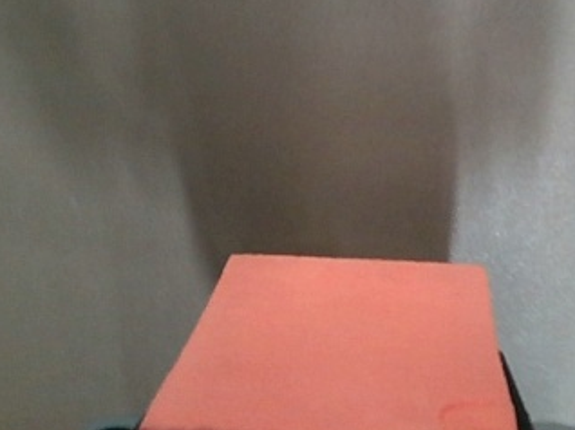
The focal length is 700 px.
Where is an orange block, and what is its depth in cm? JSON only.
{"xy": [328, 423], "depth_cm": 11.1}
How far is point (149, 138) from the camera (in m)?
0.183
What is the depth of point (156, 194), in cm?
18.8
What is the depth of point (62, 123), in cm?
18.2
